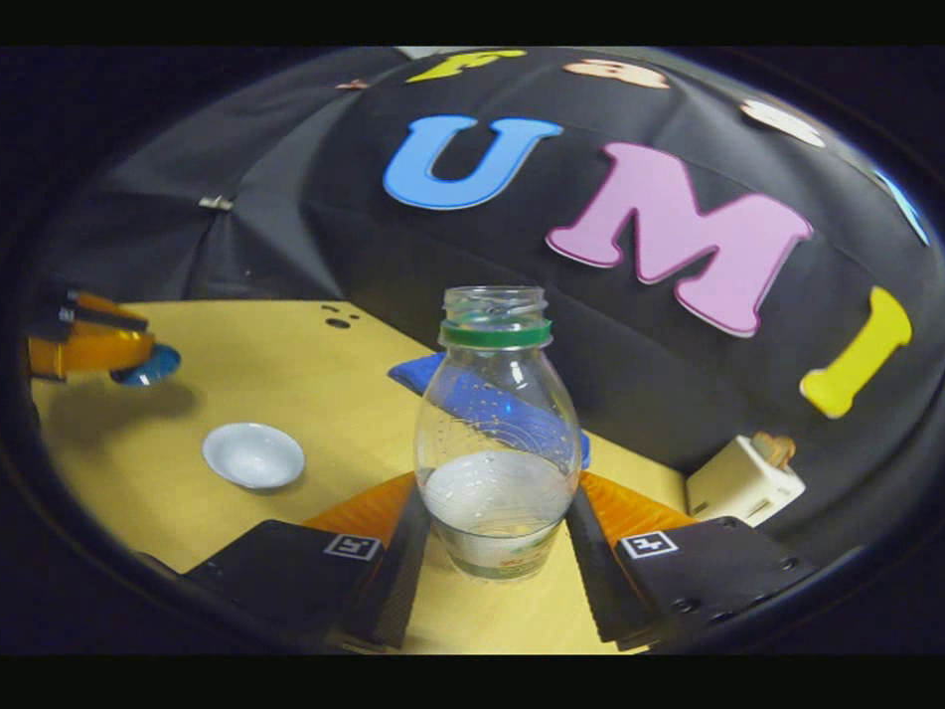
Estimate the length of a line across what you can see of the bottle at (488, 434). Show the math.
Real size ≈ 6.0 cm
Endpoints: (416, 434), (579, 434)
Size in the image = 579 − 416 = 163 px
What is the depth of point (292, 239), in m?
0.517
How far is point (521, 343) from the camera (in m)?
0.094
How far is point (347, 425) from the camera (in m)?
0.302
